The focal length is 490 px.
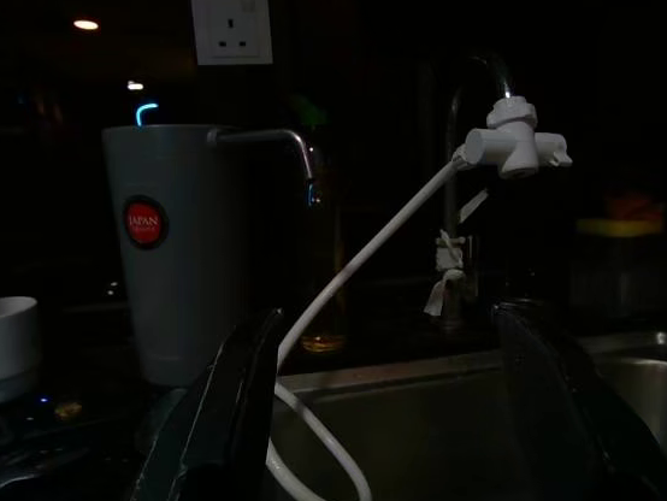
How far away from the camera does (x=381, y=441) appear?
486 millimetres

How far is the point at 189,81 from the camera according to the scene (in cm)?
52.2

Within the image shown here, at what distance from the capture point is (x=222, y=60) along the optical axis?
0.52m

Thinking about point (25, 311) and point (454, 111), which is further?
point (454, 111)

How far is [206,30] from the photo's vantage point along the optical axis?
513 millimetres

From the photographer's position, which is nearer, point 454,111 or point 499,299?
point 454,111

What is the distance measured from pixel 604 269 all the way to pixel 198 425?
61.7 centimetres

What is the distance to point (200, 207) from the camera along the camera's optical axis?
0.42 metres

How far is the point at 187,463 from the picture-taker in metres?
0.06

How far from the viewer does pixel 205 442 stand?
2.63 inches

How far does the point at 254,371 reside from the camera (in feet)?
0.27

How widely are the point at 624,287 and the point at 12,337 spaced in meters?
0.65

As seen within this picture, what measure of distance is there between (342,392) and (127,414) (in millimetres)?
196

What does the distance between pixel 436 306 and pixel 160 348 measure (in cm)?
28.6

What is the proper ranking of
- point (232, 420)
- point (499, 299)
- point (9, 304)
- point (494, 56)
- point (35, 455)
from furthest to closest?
point (499, 299) → point (9, 304) → point (494, 56) → point (35, 455) → point (232, 420)

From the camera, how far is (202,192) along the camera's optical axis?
417 millimetres

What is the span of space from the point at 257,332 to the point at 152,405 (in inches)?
14.83

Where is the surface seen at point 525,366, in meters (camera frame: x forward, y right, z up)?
(0.090, 0.036, -0.022)

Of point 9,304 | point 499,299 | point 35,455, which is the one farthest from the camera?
point 499,299

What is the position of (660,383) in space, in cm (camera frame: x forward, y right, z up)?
(51.1, 35.4, -14.4)

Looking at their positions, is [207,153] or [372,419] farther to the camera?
[372,419]

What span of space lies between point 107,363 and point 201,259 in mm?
183

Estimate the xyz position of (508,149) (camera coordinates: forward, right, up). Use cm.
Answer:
(36.1, 13.2, 7.6)
